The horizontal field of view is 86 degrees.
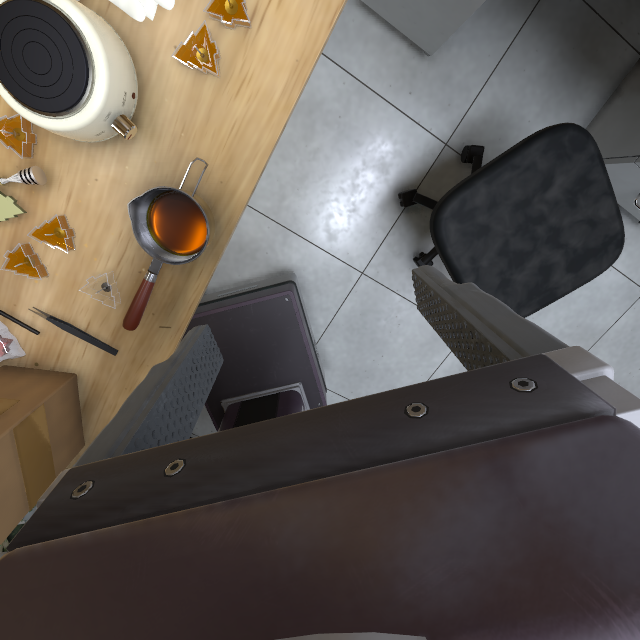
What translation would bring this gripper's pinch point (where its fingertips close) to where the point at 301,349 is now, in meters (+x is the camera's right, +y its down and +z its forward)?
(-0.054, 0.093, 0.880)

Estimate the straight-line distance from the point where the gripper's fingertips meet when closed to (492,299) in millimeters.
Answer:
91

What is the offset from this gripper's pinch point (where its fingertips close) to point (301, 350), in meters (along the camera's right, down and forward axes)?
(-0.054, 0.097, 0.881)

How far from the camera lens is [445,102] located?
1.036 metres

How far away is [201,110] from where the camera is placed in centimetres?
37.5

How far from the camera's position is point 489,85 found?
1.023 m

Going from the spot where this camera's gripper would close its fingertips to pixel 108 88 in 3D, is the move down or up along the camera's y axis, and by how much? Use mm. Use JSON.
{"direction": "up", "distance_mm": 214}

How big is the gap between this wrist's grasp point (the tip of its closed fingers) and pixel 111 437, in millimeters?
107

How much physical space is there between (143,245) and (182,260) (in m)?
0.043

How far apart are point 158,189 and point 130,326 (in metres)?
0.165

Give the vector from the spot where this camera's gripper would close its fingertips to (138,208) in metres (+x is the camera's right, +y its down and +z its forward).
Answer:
(-0.196, -0.121, 0.191)

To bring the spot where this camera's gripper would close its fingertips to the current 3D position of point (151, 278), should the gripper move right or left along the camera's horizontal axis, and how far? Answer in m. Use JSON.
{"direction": "left", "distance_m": 0.191}

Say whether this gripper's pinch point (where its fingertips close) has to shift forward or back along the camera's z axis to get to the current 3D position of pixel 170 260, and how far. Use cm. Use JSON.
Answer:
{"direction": "forward", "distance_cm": 20.9}

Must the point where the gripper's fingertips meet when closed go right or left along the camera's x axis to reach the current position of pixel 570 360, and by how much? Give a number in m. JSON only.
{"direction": "right", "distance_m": 0.063}

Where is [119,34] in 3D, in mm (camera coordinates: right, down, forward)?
(-203, -290, 348)

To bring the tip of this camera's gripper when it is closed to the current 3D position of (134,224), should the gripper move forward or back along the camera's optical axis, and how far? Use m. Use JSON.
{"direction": "forward", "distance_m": 0.190}

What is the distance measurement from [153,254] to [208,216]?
7.6 centimetres

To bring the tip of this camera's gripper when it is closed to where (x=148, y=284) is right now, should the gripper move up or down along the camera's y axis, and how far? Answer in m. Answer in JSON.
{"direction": "up", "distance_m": 0.040}

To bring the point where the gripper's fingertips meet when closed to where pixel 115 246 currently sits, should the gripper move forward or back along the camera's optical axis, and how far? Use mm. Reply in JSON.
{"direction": "forward", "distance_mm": 241}

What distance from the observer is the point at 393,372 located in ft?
4.549
